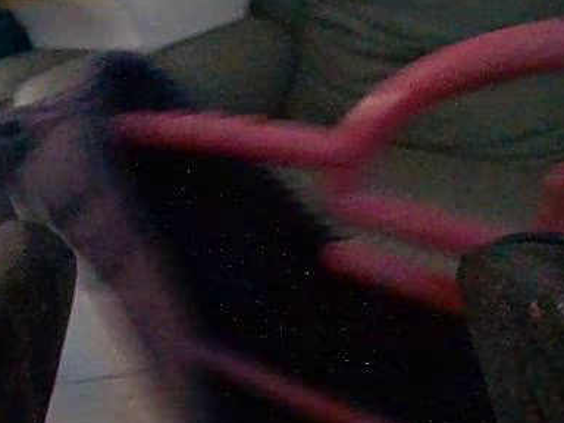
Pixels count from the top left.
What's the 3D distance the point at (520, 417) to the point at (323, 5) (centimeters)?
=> 103.5 centimetres
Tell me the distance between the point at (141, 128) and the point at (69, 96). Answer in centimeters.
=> 1.9 centimetres
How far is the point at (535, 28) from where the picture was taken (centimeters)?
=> 8.9 centimetres
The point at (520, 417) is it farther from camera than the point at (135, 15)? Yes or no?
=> no
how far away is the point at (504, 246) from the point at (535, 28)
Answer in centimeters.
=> 3.2 centimetres
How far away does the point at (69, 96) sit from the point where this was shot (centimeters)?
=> 12.3 centimetres
